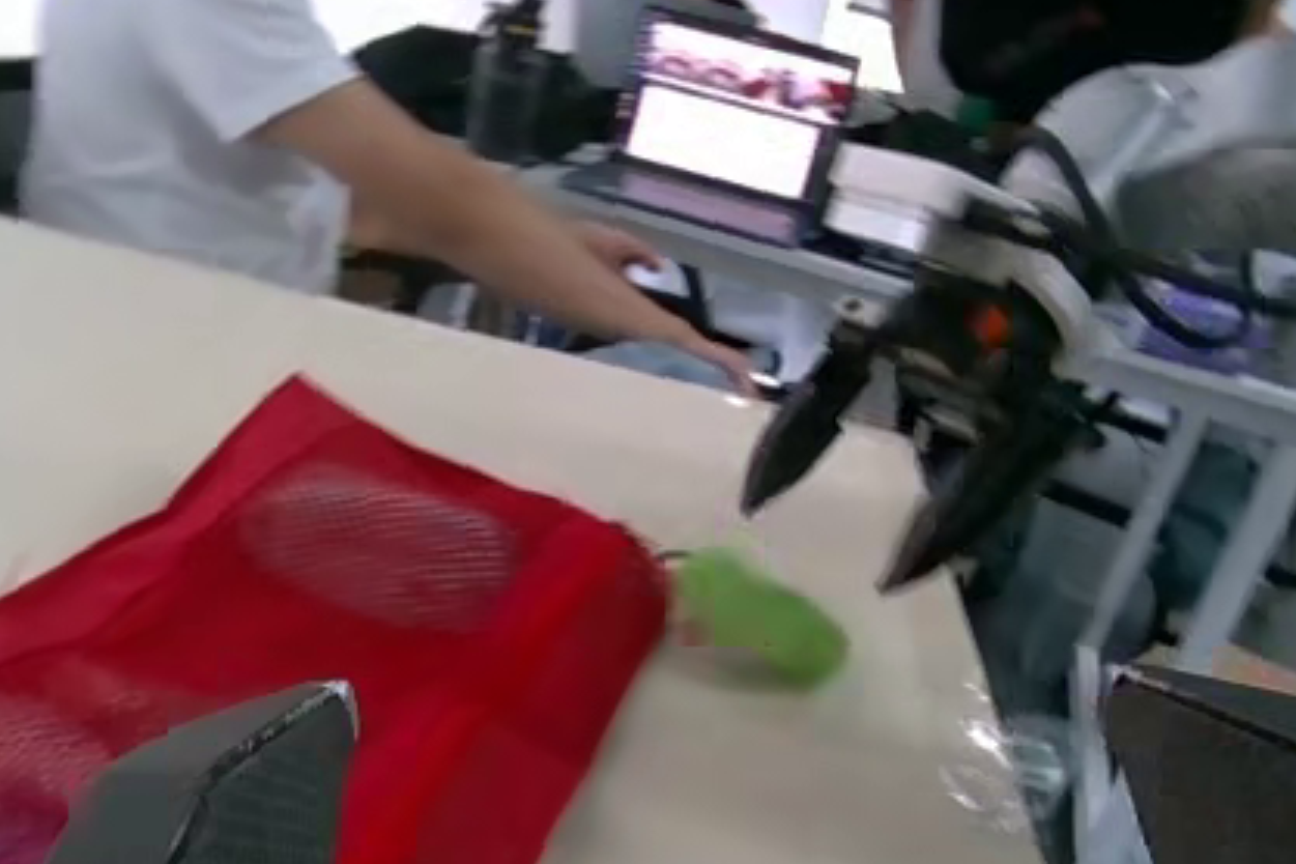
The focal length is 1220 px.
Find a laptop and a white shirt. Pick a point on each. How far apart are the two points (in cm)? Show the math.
Laptop: pixel (728, 144), depth ≈ 141.8 cm
White shirt: pixel (184, 38), depth ≈ 89.3 cm
Offset across the image ≈ 46.3 cm
Depth offset = 141.8 - 89.3 = 52.5 cm
Total distance = √(offset across the image² + depth offset²) = √(46.3² + 52.5²) = 70.0 cm
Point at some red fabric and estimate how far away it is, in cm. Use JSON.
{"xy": [486, 613], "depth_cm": 37.7}
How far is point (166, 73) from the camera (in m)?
0.903
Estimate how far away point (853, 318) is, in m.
0.432
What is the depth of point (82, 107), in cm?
92.3
